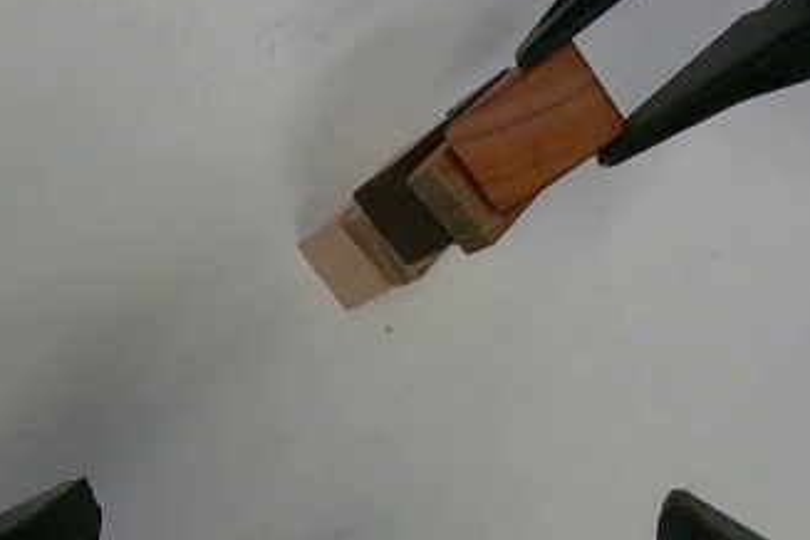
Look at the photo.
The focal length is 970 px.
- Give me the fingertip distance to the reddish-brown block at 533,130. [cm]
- 15.0 centimeters
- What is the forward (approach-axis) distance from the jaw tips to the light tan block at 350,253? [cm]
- 16.4 centimeters
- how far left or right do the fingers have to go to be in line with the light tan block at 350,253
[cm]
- Left by 1.6 centimeters
